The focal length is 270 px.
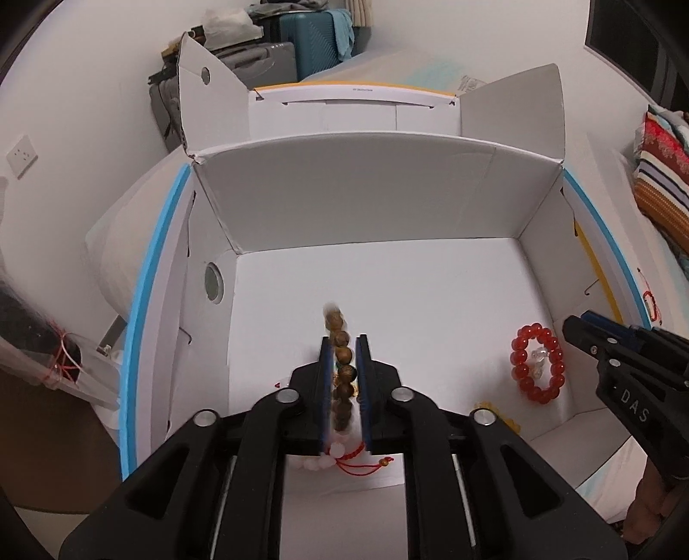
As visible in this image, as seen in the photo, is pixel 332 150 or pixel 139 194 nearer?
pixel 332 150

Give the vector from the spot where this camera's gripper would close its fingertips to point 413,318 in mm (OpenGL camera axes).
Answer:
(61, 4, -91)

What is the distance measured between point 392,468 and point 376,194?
8.50 inches

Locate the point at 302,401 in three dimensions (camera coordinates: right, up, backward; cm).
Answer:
(-1.1, -3.4, -7.0)

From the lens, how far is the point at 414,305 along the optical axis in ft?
0.747

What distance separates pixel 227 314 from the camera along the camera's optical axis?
214 millimetres

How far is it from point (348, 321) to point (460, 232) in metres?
0.152

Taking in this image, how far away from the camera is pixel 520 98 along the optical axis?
0.204m

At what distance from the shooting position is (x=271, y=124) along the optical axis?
33.3cm

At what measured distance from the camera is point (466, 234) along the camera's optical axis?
0.263 m

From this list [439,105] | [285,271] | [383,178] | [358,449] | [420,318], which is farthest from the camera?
[439,105]

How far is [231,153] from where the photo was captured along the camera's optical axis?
0.157 m

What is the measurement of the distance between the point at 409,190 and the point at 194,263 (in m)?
0.176

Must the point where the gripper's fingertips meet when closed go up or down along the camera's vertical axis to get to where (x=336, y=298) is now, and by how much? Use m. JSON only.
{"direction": "up", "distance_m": 0.022}

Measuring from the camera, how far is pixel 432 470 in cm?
4.3

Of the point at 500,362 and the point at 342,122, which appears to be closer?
the point at 500,362

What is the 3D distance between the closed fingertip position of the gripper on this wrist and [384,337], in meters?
0.090

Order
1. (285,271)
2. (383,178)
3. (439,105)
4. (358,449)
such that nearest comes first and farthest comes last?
(358,449)
(383,178)
(285,271)
(439,105)

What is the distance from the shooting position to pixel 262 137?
340 millimetres

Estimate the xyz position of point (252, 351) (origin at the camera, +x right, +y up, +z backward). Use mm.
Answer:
(-74, -56, -206)

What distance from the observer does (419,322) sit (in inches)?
8.66

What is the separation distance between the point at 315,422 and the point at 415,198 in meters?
0.199

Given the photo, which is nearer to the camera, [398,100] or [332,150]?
[332,150]

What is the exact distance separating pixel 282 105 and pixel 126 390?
1.293 ft

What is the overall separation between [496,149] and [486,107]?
7.73 inches

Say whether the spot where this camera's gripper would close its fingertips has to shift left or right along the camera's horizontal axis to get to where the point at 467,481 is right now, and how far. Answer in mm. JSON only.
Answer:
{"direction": "right", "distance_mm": 32}

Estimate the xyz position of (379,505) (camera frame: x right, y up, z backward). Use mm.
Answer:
(27, -164, -143)
